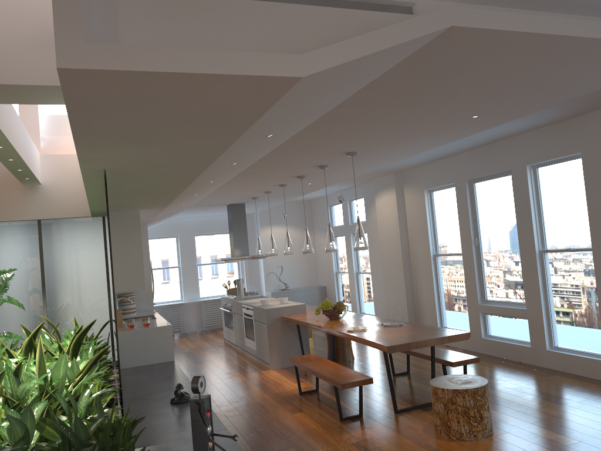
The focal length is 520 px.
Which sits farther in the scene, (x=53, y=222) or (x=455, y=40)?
(x=53, y=222)

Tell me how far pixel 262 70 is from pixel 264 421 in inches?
152

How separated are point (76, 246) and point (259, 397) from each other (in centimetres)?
311

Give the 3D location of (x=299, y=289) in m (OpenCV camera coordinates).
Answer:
(-0.03, 1.41, 11.49)

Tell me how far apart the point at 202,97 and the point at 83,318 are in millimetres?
5425

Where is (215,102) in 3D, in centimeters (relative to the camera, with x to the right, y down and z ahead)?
(-37, -53, 226)

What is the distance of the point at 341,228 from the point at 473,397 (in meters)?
6.84

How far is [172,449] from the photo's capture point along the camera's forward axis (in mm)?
3408

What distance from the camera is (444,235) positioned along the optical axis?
25.4 ft

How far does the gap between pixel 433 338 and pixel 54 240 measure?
4.86 metres

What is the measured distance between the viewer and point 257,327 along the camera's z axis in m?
7.59

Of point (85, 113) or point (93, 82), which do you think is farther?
point (85, 113)

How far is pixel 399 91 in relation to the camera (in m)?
3.25

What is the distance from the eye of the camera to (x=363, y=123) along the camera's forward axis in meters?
4.01

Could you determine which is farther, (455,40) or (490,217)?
(490,217)

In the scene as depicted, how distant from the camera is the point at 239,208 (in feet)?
30.8

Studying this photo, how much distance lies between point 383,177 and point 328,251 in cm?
335

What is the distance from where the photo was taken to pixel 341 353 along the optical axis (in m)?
7.22

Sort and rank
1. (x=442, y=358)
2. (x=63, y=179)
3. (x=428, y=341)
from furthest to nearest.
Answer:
1. (x=63, y=179)
2. (x=442, y=358)
3. (x=428, y=341)

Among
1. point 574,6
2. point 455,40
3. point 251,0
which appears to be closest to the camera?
point 251,0

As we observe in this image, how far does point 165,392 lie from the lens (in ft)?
16.1

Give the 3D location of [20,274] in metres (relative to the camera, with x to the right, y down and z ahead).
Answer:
(-3.50, 0.61, 6.50)

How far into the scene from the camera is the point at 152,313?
8.09m
